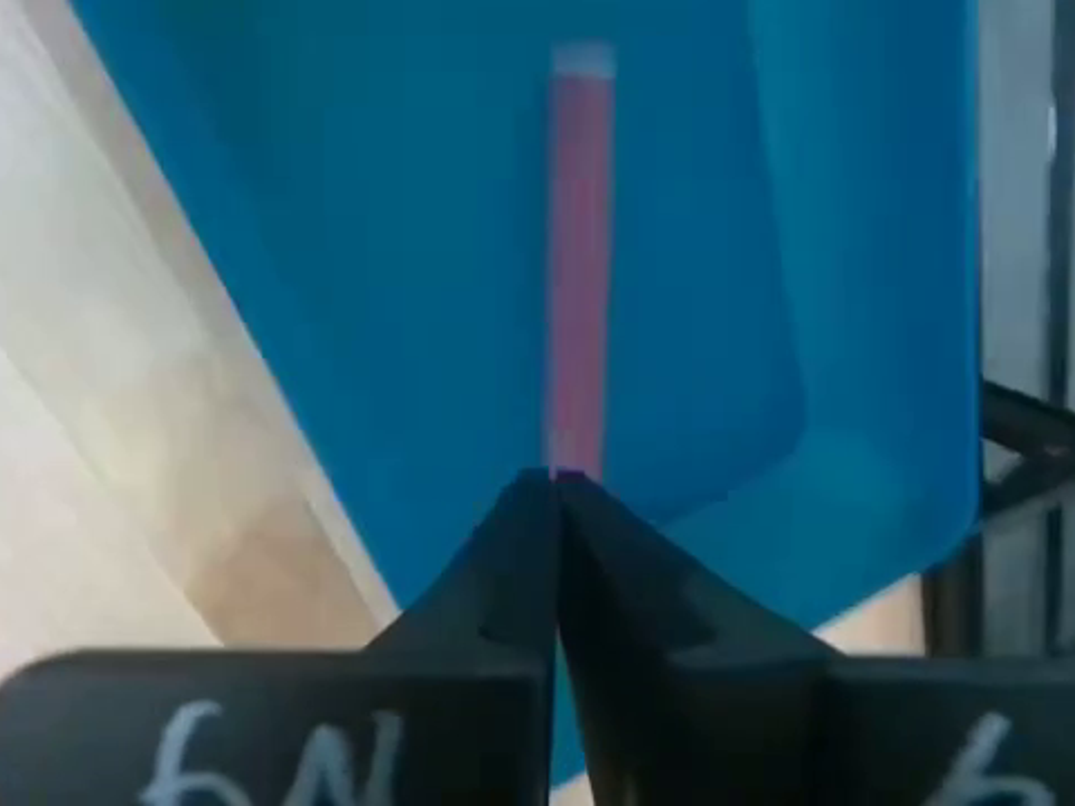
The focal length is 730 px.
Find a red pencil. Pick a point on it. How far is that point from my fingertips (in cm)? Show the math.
Where the fingertips would meet: at (543, 528), depth ≈ 10.9 cm
Red pencil: at (578, 269), depth ≈ 23.2 cm
Forward = object depth - fingertip depth = 23.2 - 10.9 = 12.3 cm
Right of the fingertips ≈ 2.3 cm
Down from the fingertips ≈ -6.2 cm
Distance = √(forward² + right² + down²) = √(12.3² + 2.3² + (-6.2)²) = 14.0 cm
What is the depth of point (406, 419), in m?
0.234
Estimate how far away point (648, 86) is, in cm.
22.2
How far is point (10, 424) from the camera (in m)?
0.194
